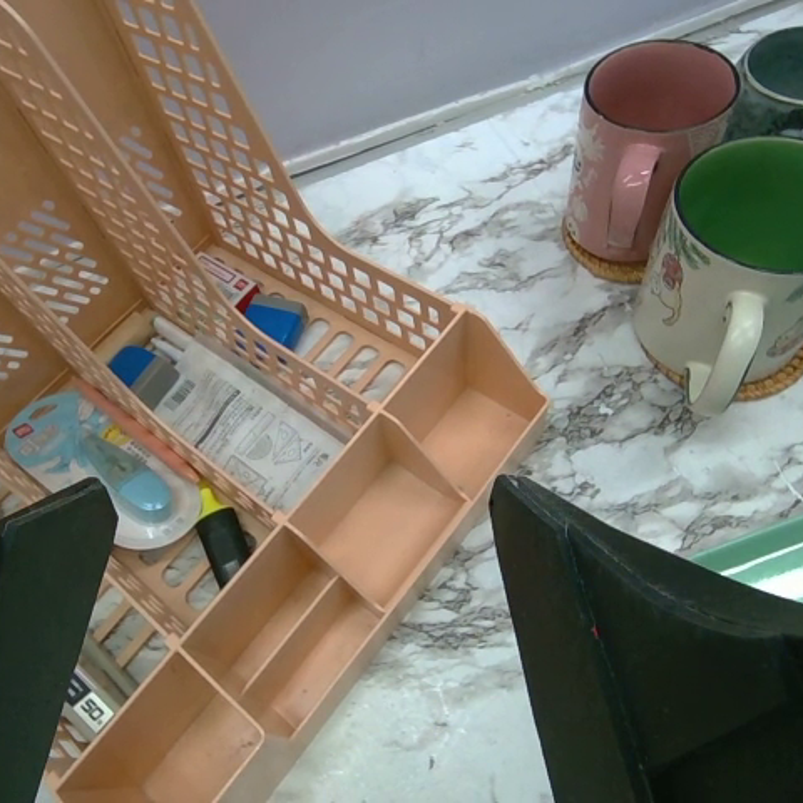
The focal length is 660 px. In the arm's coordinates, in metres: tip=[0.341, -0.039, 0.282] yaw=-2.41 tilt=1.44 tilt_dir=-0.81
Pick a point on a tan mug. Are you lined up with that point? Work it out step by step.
Tan mug: pixel (730, 300)
Where the gripper would land if it went straight down: (406, 686)
Error right in the image ~ 0.192 m
Error up in the image ~ 0.168 m
Image right, in the arm's axes = (cos(yaw), sin(yaw)) = (cos(-2.41), sin(-2.41)) = (-0.744, -0.668)
Image up, in the arm's axes = (-sin(yaw), cos(yaw)) = (0.668, -0.744)
Move = error right * image right + error up * image up = 0.192 * (-0.744, -0.668) + 0.168 * (0.668, -0.744) = (-0.031, -0.253) m
New position = tip + move = (0.341, -0.039) + (-0.031, -0.253) = (0.310, -0.292) m
Length of the move = sqrt((-0.031)**2 + (-0.253)**2) = 0.255 m
Lined up (within 0.02 m)? 0.255 >= 0.02, so no
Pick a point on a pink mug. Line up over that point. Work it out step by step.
Pink mug: pixel (658, 99)
Where the gripper would land if it went straight down: (406, 686)
Error right in the image ~ 0.195 m
Error up in the image ~ 0.328 m
Image right, in the arm's axes = (cos(yaw), sin(yaw)) = (cos(-2.41), sin(-2.41)) = (-0.744, -0.668)
Image up, in the arm's axes = (-sin(yaw), cos(yaw)) = (0.668, -0.744)
Move = error right * image right + error up * image up = 0.195 * (-0.744, -0.668) + 0.328 * (0.668, -0.744) = (0.074, -0.374) m
New position = tip + move = (0.341, -0.039) + (0.074, -0.374) = (0.415, -0.413) m
Length of the move = sqrt(0.074**2 + (-0.374)**2) = 0.381 m
Lined up already (within 0.02 m)? 0.381 >= 0.02, so no
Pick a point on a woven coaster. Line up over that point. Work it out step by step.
Woven coaster: pixel (788, 375)
Where the gripper would land if it went straight down: (406, 686)
Error right in the image ~ 0.256 m
Error up in the image ~ 0.172 m
Image right, in the arm's axes = (cos(yaw), sin(yaw)) = (cos(-2.41), sin(-2.41)) = (-0.744, -0.668)
Image up, in the arm's axes = (-sin(yaw), cos(yaw)) = (0.668, -0.744)
Move = error right * image right + error up * image up = 0.256 * (-0.744, -0.668) + 0.172 * (0.668, -0.744) = (-0.076, -0.299) m
New position = tip + move = (0.341, -0.039) + (-0.076, -0.299) = (0.265, -0.338) m
Length of the move = sqrt((-0.076)**2 + (-0.299)**2) = 0.309 m
Lined up already (within 0.02 m)? 0.309 >= 0.02, so no
